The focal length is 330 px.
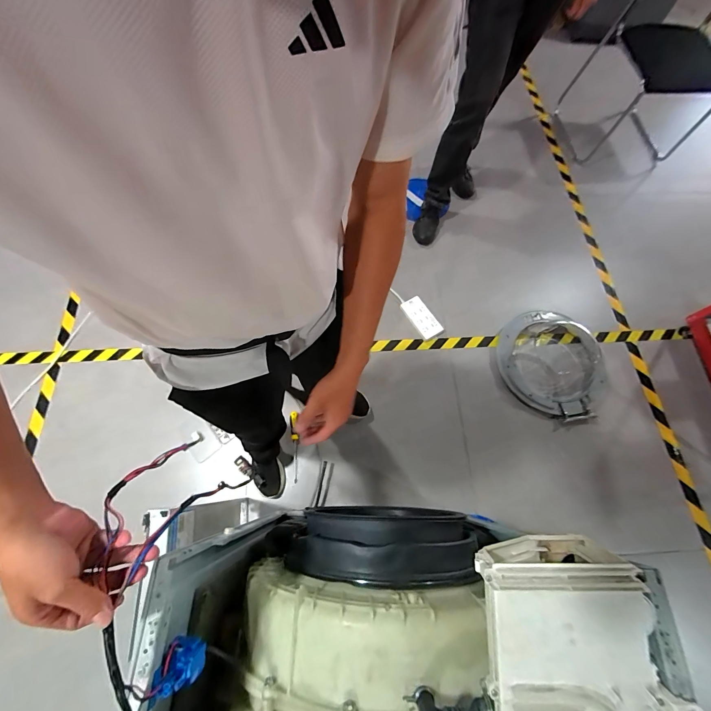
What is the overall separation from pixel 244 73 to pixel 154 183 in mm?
77

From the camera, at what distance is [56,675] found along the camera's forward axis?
0.986 m

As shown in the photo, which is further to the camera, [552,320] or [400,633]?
[552,320]

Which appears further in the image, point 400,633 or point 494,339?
point 494,339

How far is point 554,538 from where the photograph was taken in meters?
0.450

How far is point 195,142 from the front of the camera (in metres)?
0.177

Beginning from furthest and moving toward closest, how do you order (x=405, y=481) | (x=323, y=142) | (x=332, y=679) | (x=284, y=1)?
(x=405, y=481) > (x=332, y=679) > (x=323, y=142) > (x=284, y=1)

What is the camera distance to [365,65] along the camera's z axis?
19.8cm

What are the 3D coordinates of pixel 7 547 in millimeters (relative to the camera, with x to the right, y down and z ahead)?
(-284, 157, 266)

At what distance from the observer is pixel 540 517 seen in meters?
1.057

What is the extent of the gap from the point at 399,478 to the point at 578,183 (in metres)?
1.739

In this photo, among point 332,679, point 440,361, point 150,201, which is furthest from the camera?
point 440,361

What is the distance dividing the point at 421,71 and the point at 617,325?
156.7 centimetres

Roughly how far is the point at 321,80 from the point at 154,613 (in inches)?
20.20

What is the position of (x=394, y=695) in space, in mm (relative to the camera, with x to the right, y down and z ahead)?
(46, 402, 385)

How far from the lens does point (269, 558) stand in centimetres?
68.3

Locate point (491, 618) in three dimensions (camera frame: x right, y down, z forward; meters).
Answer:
(0.151, 0.292, 0.362)

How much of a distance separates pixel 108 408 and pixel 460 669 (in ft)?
4.260

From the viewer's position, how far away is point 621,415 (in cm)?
120.6

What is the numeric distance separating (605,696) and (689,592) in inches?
43.68

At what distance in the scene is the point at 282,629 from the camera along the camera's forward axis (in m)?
0.452

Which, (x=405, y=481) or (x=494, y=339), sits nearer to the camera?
(x=405, y=481)

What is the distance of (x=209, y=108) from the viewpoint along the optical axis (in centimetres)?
16.6
